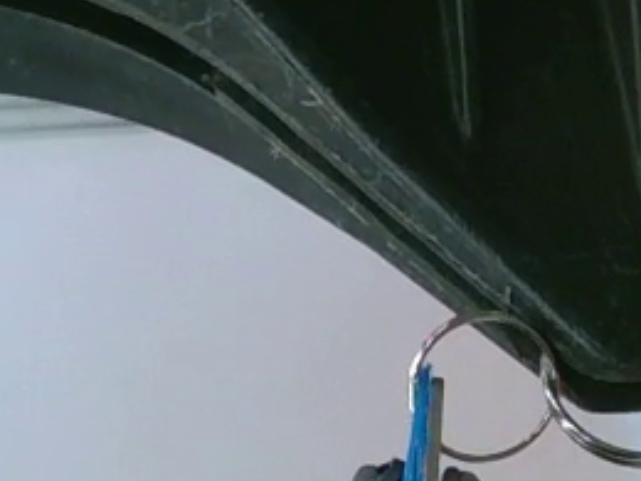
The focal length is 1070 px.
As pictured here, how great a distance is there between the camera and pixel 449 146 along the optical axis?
0.422 ft

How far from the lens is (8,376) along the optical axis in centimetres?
84.8

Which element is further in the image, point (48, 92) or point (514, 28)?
point (48, 92)

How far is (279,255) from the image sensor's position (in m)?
0.911

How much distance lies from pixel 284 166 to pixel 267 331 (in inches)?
28.55

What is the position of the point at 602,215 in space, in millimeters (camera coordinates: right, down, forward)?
(34, -3, 125)

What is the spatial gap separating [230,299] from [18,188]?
0.214 m

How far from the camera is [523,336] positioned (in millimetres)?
127

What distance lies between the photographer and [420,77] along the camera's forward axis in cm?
13.3

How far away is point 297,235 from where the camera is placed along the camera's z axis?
0.922 metres

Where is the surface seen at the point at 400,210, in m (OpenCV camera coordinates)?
(0.010, -0.003, 0.131)

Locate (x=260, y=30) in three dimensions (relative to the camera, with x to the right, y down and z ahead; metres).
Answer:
(-0.007, -0.024, 0.131)

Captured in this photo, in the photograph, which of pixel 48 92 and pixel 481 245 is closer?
pixel 481 245

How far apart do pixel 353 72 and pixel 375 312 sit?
2.472ft

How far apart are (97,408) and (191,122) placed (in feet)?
2.316

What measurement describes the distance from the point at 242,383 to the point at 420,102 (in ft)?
2.383

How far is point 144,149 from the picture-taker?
974 mm

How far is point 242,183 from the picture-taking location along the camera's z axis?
0.954m

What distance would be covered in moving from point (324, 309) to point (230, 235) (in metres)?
0.107

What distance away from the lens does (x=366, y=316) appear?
2.872 feet
